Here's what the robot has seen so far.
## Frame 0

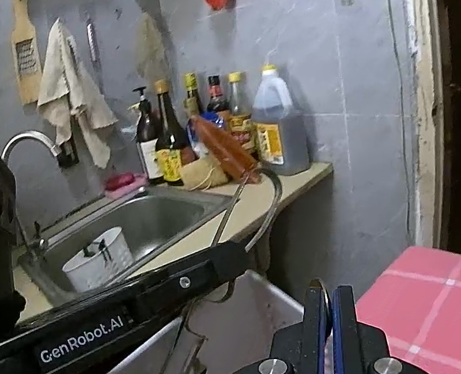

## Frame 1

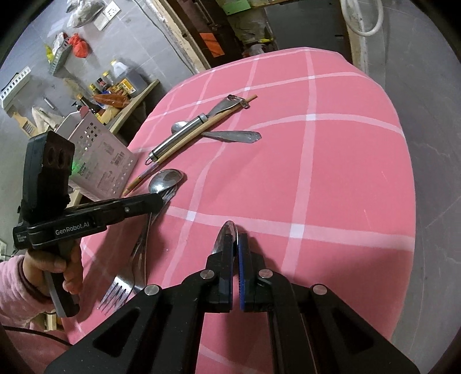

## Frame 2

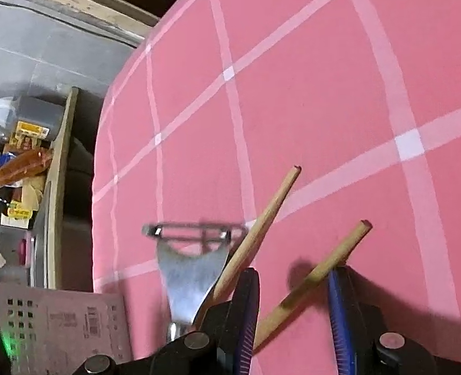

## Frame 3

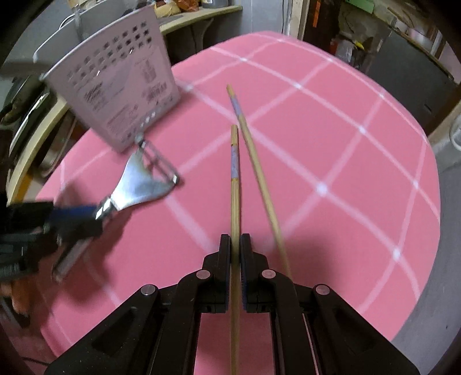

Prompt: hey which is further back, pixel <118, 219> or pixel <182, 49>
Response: Pixel <182, 49> is farther.

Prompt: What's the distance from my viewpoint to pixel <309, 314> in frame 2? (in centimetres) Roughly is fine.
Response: Depth: 12 cm.

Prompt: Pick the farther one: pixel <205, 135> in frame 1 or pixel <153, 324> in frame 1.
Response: Pixel <205, 135> in frame 1 is further.

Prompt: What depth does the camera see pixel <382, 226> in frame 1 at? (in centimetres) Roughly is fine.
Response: The camera is 8 cm from pixel <382, 226> in frame 1.

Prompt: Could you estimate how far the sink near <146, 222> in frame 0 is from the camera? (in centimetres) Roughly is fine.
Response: About 91 cm from the camera.

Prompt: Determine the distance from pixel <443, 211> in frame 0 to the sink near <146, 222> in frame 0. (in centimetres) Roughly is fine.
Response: About 76 cm, straight-line.

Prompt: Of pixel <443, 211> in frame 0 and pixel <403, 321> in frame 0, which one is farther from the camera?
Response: It's pixel <443, 211> in frame 0.

